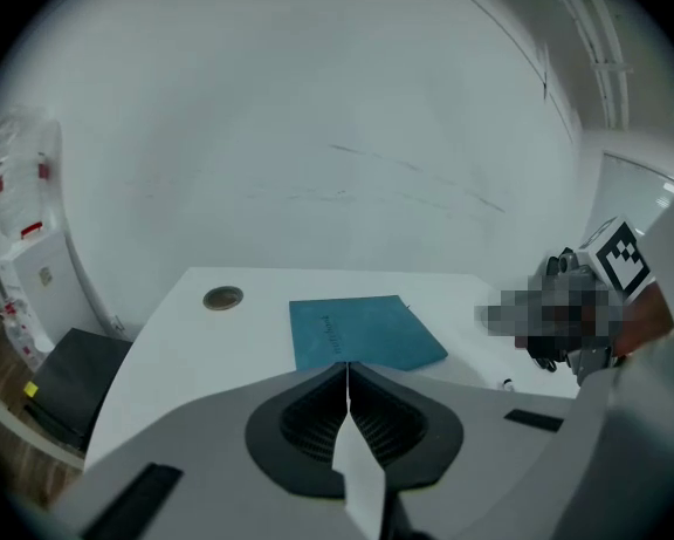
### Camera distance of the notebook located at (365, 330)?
0.248 metres

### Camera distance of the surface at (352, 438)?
0.125 metres

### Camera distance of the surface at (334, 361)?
0.195 metres

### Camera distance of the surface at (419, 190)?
0.597 metres

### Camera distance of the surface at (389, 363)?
0.200 metres

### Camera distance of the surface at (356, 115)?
0.438 metres

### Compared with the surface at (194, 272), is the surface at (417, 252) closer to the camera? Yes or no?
no

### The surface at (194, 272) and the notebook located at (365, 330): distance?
0.363 metres

